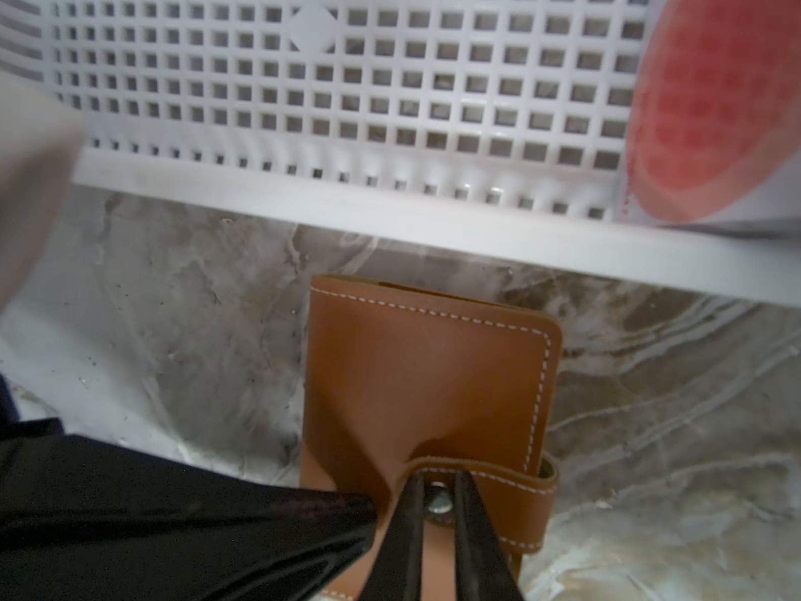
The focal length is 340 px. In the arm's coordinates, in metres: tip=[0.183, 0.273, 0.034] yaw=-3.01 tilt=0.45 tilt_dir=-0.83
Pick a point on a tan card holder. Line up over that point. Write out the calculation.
Tan card holder: at (423, 376)
Spot straight below the gripper: (436, 493)
Offset right in the picture ≈ -0.004 m
Offset up in the picture ≈ 0.030 m
Picture right, in the arm's axes = (cos(yaw), sin(yaw)) = (cos(-3.01), sin(-3.01)) = (-0.991, -0.131)
Picture up, in the arm's axes = (-sin(yaw), cos(yaw)) = (0.131, -0.991)
Move = offset right × picture right + offset up × picture up = -0.004 × (-0.991, -0.131) + 0.030 × (0.131, -0.991) = (0.008, -0.029) m
Target = tip + move = (0.183, 0.273) + (0.008, -0.029) = (0.191, 0.244) m
Length of the move = √(0.008² + (-0.029)²) = 0.030 m
Lined up before the move (within 0.02 m)? 0.030 ≥ 0.02, so no
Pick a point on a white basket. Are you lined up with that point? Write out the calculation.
White basket: at (330, 94)
Spot straight below the gripper: (436, 493)
Offset right in the picture ≈ -0.038 m
Offset up in the picture ≈ 0.109 m
Picture right, in the arm's axes = (cos(yaw), sin(yaw)) = (cos(-3.01), sin(-3.01)) = (-0.991, -0.131)
Picture up, in the arm's axes = (-sin(yaw), cos(yaw)) = (0.131, -0.991)
Move = offset right × picture right + offset up × picture up = -0.038 × (-0.991, -0.131) + 0.109 × (0.131, -0.991) = (0.052, -0.103) m
Target = tip + move = (0.183, 0.273) + (0.052, -0.103) = (0.235, 0.170) m
Length of the move = √(0.052² + (-0.103)²) = 0.115 m
Lined up (within 0.02 m)? 0.115 ≥ 0.02, so no
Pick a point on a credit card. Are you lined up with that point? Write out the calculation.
Credit card: at (737, 114)
Spot straight below the gripper: (436, 493)
Offset right in the picture ≈ 0.055 m
Offset up in the picture ≈ 0.081 m
Picture right, in the arm's axes = (cos(yaw), sin(yaw)) = (cos(-3.01), sin(-3.01)) = (-0.991, -0.131)
Picture up, in the arm's axes = (-sin(yaw), cos(yaw)) = (0.131, -0.991)
Move = offset right × picture right + offset up × picture up = 0.055 × (-0.991, -0.131) + 0.081 × (0.131, -0.991) = (-0.044, -0.087) m
Target = tip + move = (0.183, 0.273) + (-0.044, -0.087) = (0.139, 0.186) m
Length of the move = √((-0.044)² + (-0.087)²) = 0.097 m
Lined up (within 0.02 m)? 0.097 ≥ 0.02, so no
